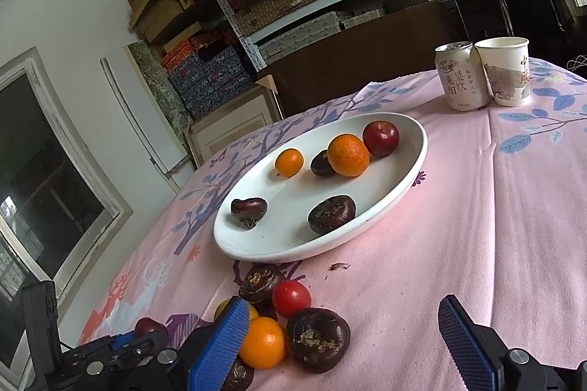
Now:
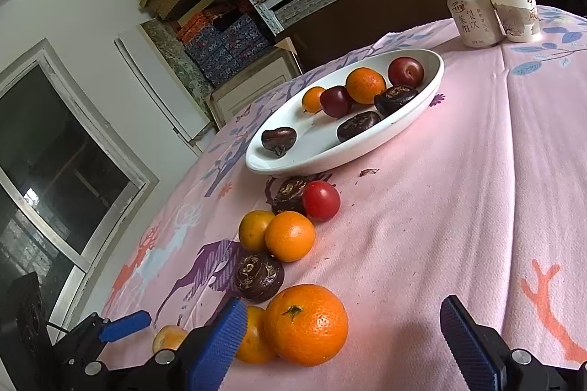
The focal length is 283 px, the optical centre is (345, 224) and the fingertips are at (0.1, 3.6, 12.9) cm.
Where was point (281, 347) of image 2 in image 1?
out of view
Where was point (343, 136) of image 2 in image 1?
[315, 225]
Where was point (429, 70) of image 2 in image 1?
[410, 146]
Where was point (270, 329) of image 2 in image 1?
out of view
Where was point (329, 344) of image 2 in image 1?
out of view
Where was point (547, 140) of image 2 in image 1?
[532, 245]
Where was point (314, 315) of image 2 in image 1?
out of view
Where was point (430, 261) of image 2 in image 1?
[398, 385]
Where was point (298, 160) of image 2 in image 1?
[265, 250]
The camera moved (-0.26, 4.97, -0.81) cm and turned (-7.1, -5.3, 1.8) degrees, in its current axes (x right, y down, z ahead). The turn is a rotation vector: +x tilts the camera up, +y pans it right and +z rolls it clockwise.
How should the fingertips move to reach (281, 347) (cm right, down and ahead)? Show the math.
In image 1: out of view, so can't triangulate
Depth by eye ≈ 12.6 cm
Right of the camera ≈ -3.1 cm
Down from the camera ≈ 6.0 cm
Offset = (right, down, depth) - fingertips = (-3.1, 6.0, 12.6) - (0.1, 3.6, 12.9) = (-3.2, 2.4, -0.3) cm
Between the fingers? no
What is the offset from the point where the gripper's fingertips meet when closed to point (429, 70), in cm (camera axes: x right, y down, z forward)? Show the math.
In image 1: (410, 146)
Lens distortion: too large to triangulate
Depth by eye ≈ 27.1 cm
Right of the camera ≈ 9.4 cm
Down from the camera ≈ -17.2 cm
Offset = (right, down, depth) - fingertips = (9.4, -17.2, 27.1) - (0.1, 3.6, 12.9) = (9.3, -20.8, 14.2) cm
Between the fingers? no
